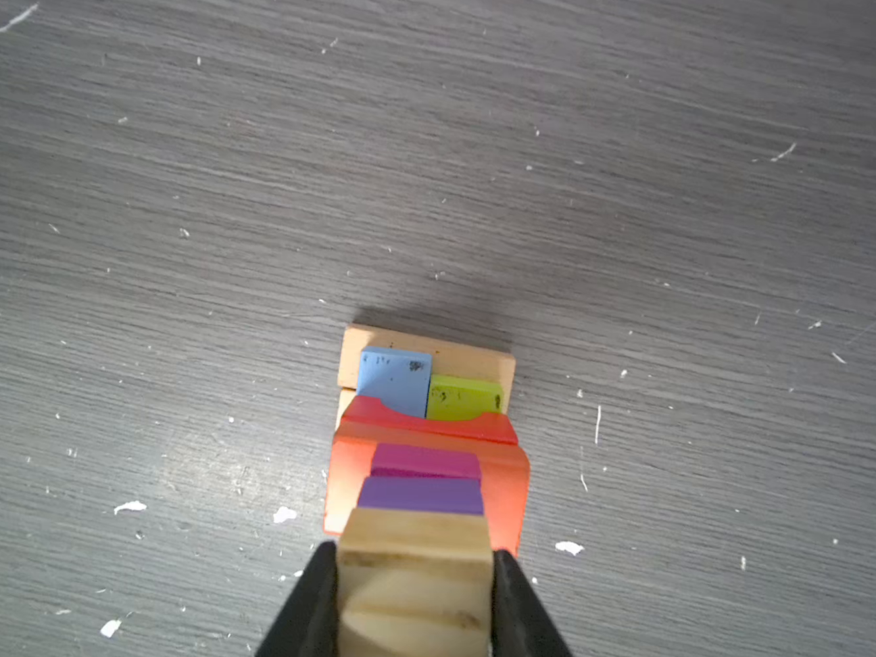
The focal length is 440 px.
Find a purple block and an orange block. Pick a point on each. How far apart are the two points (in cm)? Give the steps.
Purple block: pixel (412, 493), depth ≈ 10.7 cm
Orange block: pixel (482, 436), depth ≈ 14.8 cm
Offset in the image plane ≈ 2.2 cm
Depth offset = 14.8 - 10.7 = 4.1 cm
Total distance = sqrt(offset in the image plane^2 + depth offset^2) = sqrt(2.2^2 + 4.1^2) = 4.7 cm
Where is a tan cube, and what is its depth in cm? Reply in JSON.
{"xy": [412, 559], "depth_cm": 8.5}
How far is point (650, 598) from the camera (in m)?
0.210
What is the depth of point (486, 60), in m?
0.192
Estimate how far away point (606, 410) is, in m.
0.203
